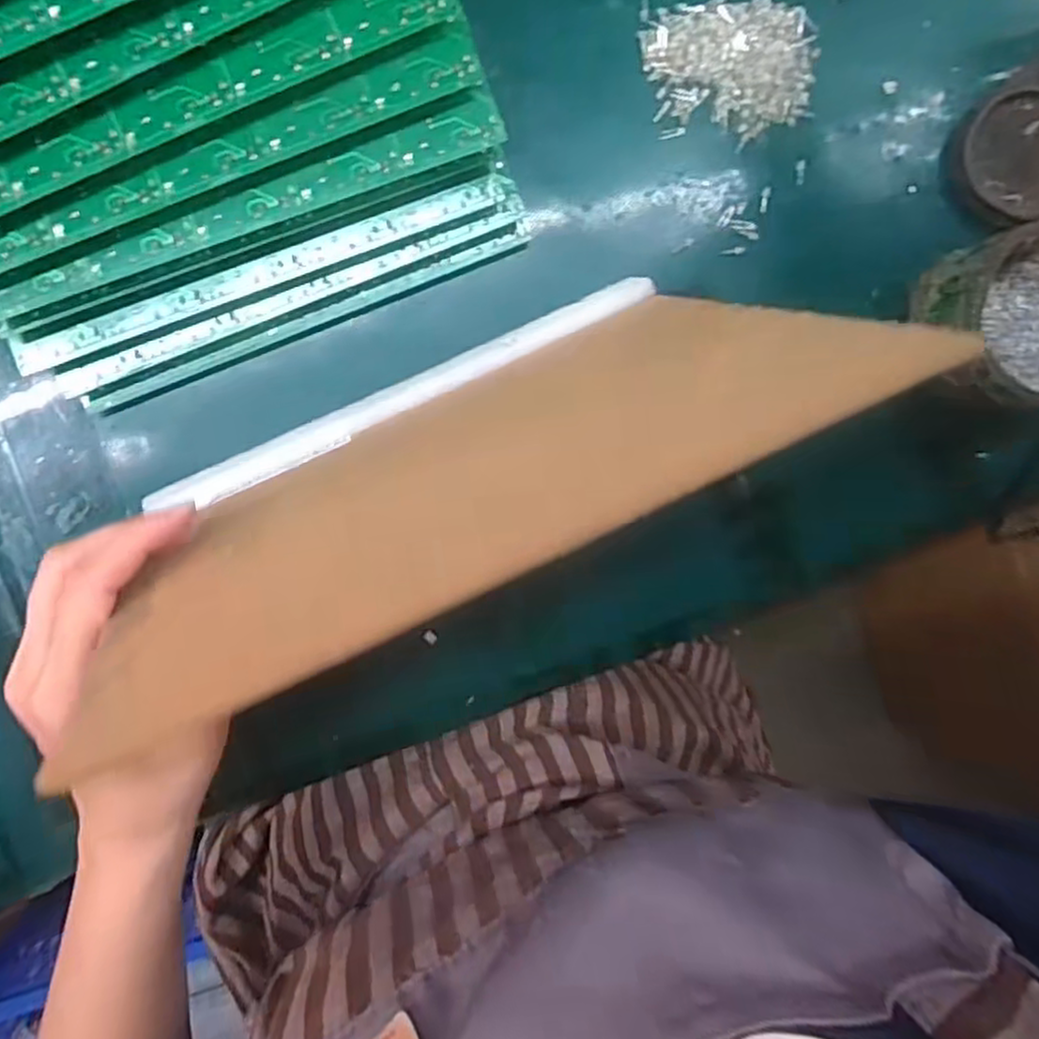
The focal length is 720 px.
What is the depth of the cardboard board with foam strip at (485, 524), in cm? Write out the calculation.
Edge pixels: (37, 793), (945, 327)
Real size ~ 37.8 cm
Apparent size = sqrt((945 - 37)**2 + (793 - 327)**2) = 1021 px
Distance from the camera = focal length * real size / apparent size = 720 * 37.8 / 1021 = 26.7 cm
